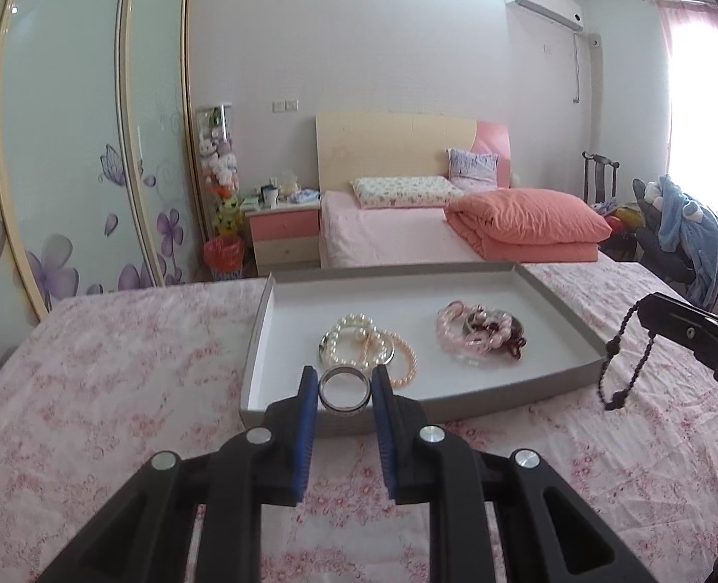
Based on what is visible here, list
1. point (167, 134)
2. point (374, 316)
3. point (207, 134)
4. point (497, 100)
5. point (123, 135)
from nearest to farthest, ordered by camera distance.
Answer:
point (374, 316), point (123, 135), point (167, 134), point (207, 134), point (497, 100)

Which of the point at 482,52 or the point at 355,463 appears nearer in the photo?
the point at 355,463

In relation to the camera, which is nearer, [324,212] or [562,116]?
[324,212]

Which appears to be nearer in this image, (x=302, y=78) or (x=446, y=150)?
(x=302, y=78)

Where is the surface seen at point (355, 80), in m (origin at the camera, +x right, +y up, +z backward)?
(-0.009, 1.445, -1.820)

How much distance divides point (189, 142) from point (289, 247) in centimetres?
104.4

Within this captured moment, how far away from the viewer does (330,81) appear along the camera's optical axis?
179.7 cm

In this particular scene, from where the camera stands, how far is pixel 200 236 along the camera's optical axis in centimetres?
204.5

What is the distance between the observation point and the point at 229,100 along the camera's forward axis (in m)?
1.73

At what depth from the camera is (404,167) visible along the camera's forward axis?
2090 millimetres

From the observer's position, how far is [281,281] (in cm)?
36.6

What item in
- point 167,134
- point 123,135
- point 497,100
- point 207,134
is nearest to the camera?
point 123,135

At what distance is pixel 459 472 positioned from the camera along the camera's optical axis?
63mm

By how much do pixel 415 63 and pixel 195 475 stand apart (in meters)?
2.46

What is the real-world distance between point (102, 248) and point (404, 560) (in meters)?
1.35

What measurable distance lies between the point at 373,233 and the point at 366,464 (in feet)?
4.30

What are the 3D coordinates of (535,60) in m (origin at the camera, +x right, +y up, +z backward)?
(1.521, 1.960, -1.825)

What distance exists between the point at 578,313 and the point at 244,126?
7.128ft

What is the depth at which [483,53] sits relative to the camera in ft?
5.85

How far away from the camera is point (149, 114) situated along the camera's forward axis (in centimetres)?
119.7

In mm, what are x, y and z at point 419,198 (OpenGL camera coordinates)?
(356, 546, -1770)

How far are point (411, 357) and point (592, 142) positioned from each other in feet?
11.03

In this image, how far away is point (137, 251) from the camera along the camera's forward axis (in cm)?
121.7
